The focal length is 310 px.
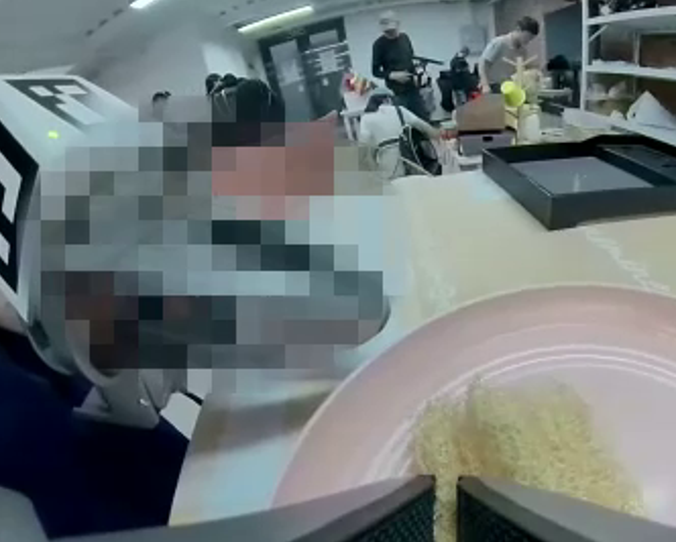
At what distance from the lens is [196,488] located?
150mm

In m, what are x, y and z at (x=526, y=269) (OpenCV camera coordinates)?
(0.141, -0.005, 0.205)

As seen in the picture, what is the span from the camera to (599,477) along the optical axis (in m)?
0.07

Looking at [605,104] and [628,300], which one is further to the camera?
[605,104]

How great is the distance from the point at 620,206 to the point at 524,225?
10.0cm

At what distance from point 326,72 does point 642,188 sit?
559.2 cm

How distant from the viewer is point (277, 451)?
0.500ft

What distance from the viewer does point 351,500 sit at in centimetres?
8.1

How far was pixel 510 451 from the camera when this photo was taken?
0.09 m

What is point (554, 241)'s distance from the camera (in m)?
0.23

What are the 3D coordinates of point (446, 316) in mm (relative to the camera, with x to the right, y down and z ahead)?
(52, 22, 142)

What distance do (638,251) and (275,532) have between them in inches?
11.84

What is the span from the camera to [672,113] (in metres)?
1.30

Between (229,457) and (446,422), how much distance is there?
0.414 ft

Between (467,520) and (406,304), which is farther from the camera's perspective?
(406,304)

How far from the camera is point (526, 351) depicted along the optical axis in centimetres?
13.1

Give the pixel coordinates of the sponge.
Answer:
[518, 437]

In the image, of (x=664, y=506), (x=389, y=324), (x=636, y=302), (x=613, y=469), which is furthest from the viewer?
(x=389, y=324)
